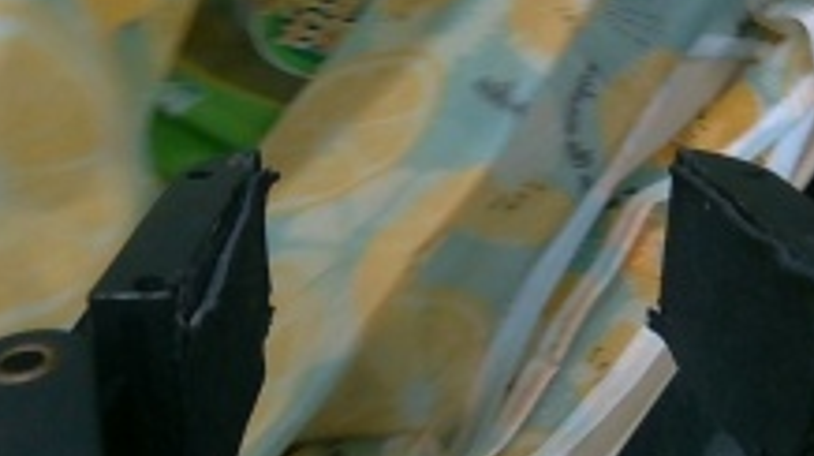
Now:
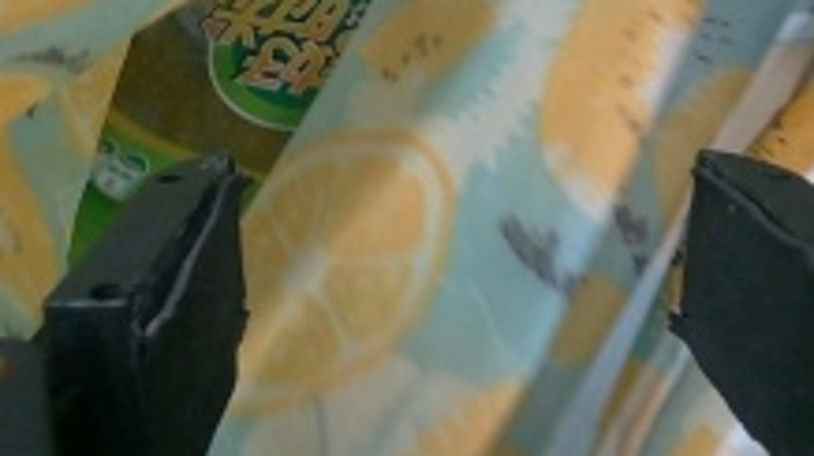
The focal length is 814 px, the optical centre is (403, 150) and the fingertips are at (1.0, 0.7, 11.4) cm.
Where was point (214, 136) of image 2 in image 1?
[255, 78]
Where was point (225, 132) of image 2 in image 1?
[264, 76]
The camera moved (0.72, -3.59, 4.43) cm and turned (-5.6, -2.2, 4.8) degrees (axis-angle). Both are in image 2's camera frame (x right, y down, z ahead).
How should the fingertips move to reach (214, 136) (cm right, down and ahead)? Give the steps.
Same point in image 1: (255, 78)
Lens distortion: small
Corrected for the turn = (255, 78) rotated by (5.6, 2.2, -4.8) degrees = (277, 9)
Shift in y = 9 - 136 = -127 px
Pixels from centre = 9 - 150 = -141 px
Depth = (focal length · move down - pixels from centre · move ahead) / shift = (814 · (-3.59) - (-141) · 4.43) / (-127) = (-2922.26 - (-624.63)) / (-127) = -2297.63 / (-127) = 18.1 cm
Right of the camera = (x - centre x) · depth / focal length = (214 - 403) · 18.1 / 814 = -4.2 cm
Down from the camera = (y - centre y) · depth / focal length = (136 - 150) · 18.1 / 814 = -0.3 cm
Offset = (right, down, depth) - fingertips = (-4.2, -0.3, 18.1) - (1.0, 0.7, 11.4) = (-5.2, -1.0, 6.7) cm
Would the fingertips close on that exact spot? no
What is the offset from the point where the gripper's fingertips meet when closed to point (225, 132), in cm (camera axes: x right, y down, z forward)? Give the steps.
Same point in image 1: (264, 76)
Lens distortion: small
Corrected for the turn = (264, 76) rotated by (5.6, 2.2, -4.8) degrees = (285, 6)
Shift in y = 6 - 132 = -126 px
Pixels from centre = 6 - 150 = -144 px
Depth = (focal length · move down - pixels from centre · move ahead) / shift = (814 · (-3.59) - (-144) · 4.43) / (-126) = (-2922.26 - (-637.92)) / (-126) = -2284.34 / (-126) = 18.1 cm
Right of the camera = (x - centre x) · depth / focal length = (225 - 403) · 18.1 / 814 = -4.0 cm
Down from the camera = (y - centre y) · depth / focal length = (132 - 150) · 18.1 / 814 = -0.4 cm
Offset = (right, down, depth) - fingertips = (-4.0, -0.4, 18.1) - (1.0, 0.7, 11.4) = (-5.0, -1.1, 6.7) cm
Would the fingertips close on that exact spot? no
